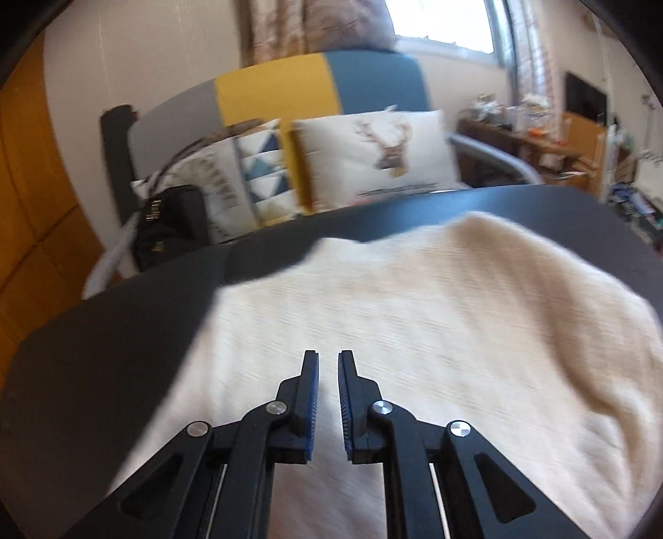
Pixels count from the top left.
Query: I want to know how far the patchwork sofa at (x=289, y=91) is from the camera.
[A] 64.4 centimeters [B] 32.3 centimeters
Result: [A] 64.4 centimeters
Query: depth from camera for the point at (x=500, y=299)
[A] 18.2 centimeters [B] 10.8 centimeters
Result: [A] 18.2 centimeters
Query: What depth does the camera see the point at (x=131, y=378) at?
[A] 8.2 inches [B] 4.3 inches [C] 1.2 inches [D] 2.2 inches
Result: [A] 8.2 inches
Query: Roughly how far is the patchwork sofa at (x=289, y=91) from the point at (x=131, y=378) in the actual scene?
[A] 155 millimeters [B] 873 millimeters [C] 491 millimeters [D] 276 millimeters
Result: [B] 873 millimeters
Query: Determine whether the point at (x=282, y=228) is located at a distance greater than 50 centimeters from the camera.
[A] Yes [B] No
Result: [B] No
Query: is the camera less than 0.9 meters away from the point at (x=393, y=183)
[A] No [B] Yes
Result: [B] Yes
